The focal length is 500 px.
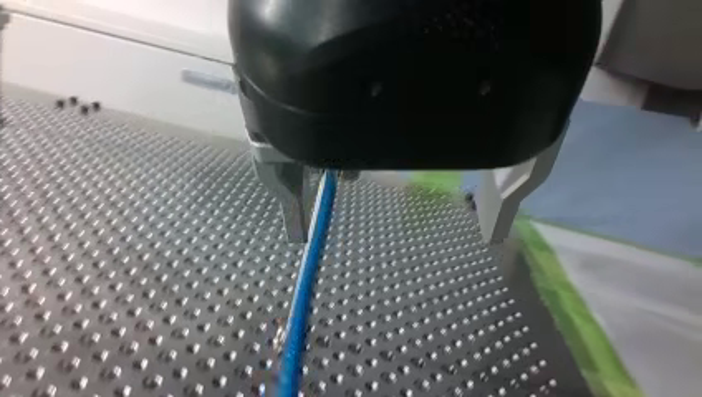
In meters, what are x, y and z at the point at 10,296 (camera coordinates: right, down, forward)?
(-0.189, 0.045, 0.275)

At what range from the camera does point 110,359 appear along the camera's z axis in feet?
0.825

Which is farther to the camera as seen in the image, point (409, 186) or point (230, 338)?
point (409, 186)

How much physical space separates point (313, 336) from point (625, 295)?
14.10 inches

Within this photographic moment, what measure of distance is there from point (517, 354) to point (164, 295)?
0.236 metres

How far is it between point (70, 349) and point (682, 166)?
3.335ft

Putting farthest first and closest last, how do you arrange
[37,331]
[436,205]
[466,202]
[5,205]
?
[466,202] > [436,205] > [5,205] > [37,331]

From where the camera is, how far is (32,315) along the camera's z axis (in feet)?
0.875

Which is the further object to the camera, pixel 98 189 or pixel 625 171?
pixel 625 171

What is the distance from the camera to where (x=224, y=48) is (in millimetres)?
1092

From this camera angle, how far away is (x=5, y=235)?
0.328 meters

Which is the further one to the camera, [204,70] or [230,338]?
[204,70]

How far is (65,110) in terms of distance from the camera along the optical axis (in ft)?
1.966

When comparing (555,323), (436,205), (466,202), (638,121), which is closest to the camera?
(555,323)

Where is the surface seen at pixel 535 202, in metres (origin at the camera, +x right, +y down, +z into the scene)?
(0.287, -0.019, 0.810)

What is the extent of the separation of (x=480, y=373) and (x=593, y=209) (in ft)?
1.915

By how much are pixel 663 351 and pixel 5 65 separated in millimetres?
1267

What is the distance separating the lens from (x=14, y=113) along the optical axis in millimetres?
547

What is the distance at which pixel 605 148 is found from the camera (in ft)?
3.130

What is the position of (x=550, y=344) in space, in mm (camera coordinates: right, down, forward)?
(142, 96, 370)

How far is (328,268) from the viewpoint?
15.46 inches

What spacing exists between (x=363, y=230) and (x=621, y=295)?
0.268m

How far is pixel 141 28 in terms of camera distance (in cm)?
108.7
